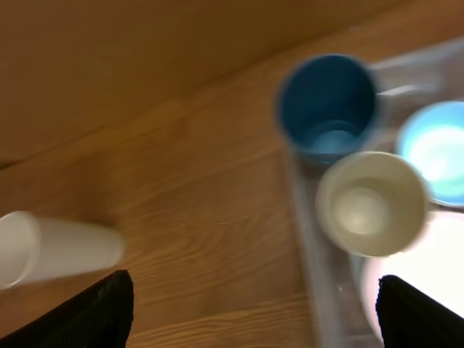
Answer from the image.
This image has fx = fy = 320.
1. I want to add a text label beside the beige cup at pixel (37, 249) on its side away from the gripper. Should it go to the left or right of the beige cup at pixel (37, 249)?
left
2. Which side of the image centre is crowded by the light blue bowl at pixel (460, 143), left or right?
right
